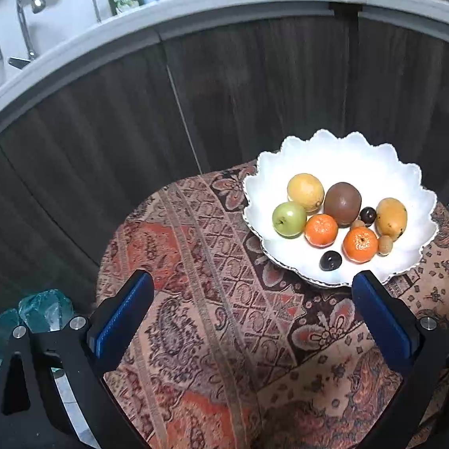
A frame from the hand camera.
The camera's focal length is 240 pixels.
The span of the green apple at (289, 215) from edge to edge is 4.6 cm.
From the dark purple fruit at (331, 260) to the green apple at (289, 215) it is 8.1 cm.
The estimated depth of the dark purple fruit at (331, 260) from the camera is 29.2 cm.
